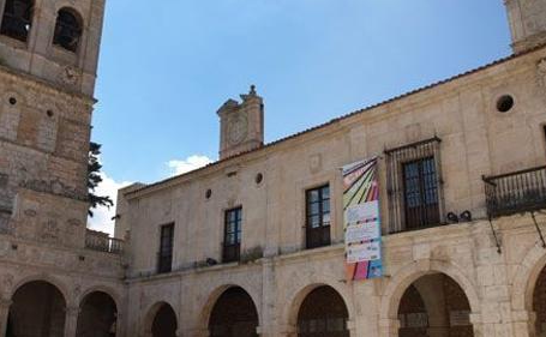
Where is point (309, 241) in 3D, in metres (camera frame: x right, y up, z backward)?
(0.96, -1.96, -16.57)

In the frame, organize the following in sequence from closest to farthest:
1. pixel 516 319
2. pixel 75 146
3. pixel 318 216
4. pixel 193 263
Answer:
pixel 516 319 → pixel 318 216 → pixel 193 263 → pixel 75 146

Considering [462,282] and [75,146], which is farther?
[75,146]

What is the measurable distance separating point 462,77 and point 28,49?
16995 mm

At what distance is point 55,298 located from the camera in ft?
69.4

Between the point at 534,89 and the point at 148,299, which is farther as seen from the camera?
the point at 148,299

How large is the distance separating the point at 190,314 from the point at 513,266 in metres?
10.2

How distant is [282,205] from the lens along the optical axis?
17440 millimetres

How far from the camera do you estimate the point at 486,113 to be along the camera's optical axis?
13.9 m

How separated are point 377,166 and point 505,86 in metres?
3.44

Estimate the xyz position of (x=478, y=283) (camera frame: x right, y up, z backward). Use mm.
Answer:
(4189, -2353, -12873)

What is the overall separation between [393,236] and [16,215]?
38.9ft

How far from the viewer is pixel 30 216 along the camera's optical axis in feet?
63.4

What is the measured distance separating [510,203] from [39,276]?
13.9 metres

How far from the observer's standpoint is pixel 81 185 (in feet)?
78.4

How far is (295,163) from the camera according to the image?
57.4 ft

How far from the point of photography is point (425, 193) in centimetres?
1443

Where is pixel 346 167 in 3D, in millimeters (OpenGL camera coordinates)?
(1873, 33, -15875)

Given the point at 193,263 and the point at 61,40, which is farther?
the point at 61,40

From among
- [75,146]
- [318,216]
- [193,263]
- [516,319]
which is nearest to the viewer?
[516,319]

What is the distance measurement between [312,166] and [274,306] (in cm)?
395

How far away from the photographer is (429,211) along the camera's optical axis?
14254 millimetres

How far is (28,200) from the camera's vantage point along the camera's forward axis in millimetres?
19346
